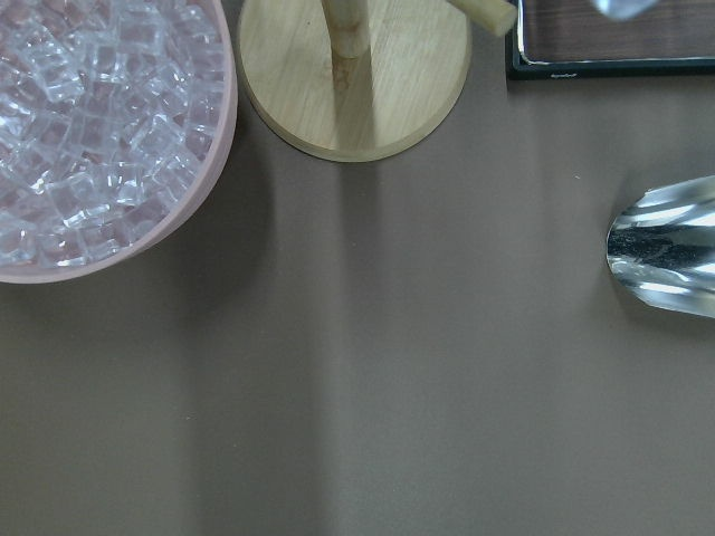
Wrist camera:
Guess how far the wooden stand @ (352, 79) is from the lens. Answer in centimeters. 33.3 cm
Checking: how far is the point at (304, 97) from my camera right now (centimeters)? 33.5 cm
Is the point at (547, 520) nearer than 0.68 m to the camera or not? yes
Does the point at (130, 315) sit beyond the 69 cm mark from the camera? no
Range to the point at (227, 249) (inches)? 13.6 in
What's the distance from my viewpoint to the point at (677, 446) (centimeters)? 33.5 cm
